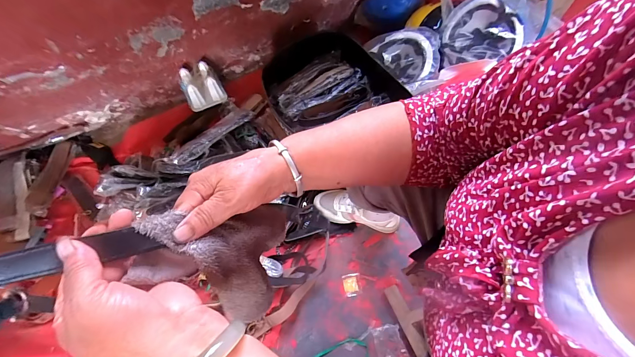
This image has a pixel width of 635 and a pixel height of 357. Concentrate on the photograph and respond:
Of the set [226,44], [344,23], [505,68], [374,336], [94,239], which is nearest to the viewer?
[94,239]

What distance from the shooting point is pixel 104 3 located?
2.326ft

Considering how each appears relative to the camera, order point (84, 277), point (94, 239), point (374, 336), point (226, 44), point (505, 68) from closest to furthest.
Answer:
point (84, 277), point (94, 239), point (505, 68), point (374, 336), point (226, 44)

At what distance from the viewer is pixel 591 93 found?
0.18 meters

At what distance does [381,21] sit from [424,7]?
0.509ft

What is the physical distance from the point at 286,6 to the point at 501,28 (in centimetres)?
67.7

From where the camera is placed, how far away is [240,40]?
0.98 meters

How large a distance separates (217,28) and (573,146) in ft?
3.20

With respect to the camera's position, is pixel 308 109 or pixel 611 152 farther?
pixel 308 109

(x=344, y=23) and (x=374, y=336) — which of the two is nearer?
(x=374, y=336)

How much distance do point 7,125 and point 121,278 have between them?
965 mm

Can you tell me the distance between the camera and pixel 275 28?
100.8 centimetres

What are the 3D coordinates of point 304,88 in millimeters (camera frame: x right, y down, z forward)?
(-40, -280, 897)

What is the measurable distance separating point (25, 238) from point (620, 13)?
1.12 metres

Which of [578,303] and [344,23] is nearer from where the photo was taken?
[578,303]

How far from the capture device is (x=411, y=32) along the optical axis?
929 mm

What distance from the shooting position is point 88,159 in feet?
2.98

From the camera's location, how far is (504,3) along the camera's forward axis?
34.12 inches

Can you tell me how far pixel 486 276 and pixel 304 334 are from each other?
0.60 meters

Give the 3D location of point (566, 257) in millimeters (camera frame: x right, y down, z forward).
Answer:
(164, 52, 190)

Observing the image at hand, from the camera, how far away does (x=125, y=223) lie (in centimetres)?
23.2

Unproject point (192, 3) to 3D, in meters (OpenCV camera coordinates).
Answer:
(-0.352, -0.492, 0.815)

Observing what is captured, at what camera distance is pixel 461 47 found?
3.129 ft
